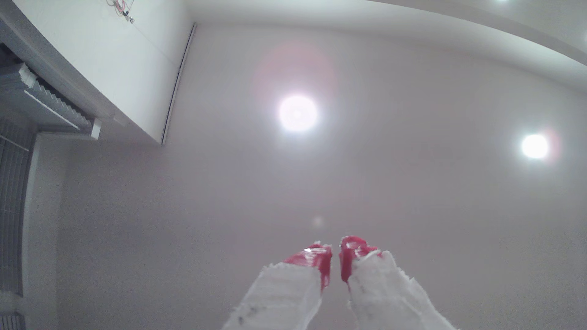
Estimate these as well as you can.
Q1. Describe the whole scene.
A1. The camera looks up at a plain, pale ceiling with bright round lights glowing on it. Two whitish gripper fingers with coloured tips reach in from the bottom edge. On the left are a white wall-like surface and some darker, slatted fixtures.

Q2. I want to know how far the pale ceiling seen at (381, 196) is from the camera. Tell me briefly.
A2. Close to 53.0 centimetres.

Q3. Estimate depth: the point at (170, 292). Tell me briefly.
A3. 48.3 centimetres.

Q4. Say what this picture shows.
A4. It shows an upward view of a lit indoor ceiling, with a gripper's two fingers at the bottom of the frame.

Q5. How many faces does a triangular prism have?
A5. Five faces

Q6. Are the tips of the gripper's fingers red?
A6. Yes, they're red.

